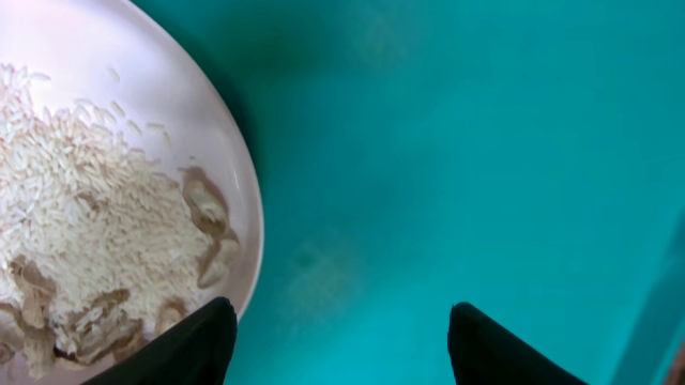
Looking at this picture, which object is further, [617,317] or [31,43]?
[617,317]

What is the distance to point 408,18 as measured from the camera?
0.444ft

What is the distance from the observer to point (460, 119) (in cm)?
15.1

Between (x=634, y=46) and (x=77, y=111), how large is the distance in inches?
8.94

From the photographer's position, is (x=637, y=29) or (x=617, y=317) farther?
(x=617, y=317)

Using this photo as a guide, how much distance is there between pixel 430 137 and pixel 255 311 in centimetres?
12.2

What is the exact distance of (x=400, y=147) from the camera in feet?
0.504

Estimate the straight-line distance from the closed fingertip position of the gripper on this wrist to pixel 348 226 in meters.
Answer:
0.072

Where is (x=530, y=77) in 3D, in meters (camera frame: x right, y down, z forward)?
(0.080, -0.050, 0.147)

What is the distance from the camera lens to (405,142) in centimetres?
15.3

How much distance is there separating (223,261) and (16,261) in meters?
0.083

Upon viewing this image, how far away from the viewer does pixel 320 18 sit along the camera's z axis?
133mm

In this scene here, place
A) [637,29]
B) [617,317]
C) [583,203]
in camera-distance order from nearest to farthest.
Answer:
[637,29], [583,203], [617,317]

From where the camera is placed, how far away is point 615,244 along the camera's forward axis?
0.180m

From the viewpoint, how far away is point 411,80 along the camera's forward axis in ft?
0.472

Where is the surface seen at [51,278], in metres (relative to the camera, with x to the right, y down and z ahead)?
(-0.122, 0.036, 0.144)

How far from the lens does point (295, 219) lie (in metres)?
0.162

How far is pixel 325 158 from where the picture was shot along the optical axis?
15.3 centimetres

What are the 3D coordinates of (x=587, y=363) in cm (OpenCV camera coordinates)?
(14.8, 10.3, 20.8)

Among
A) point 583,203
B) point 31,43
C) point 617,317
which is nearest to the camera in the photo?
point 31,43

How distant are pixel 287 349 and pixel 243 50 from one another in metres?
0.150

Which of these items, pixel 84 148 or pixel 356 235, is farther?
pixel 356 235

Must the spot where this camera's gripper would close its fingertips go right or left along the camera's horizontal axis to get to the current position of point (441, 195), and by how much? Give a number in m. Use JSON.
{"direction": "right", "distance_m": 0.047}

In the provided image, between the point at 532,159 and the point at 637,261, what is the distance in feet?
0.298

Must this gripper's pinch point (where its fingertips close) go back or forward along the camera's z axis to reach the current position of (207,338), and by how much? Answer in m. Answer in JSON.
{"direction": "back", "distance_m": 0.018}

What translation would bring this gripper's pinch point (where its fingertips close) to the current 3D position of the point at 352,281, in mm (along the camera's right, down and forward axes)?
(6, 11, 81)

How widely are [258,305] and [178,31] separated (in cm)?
12.8
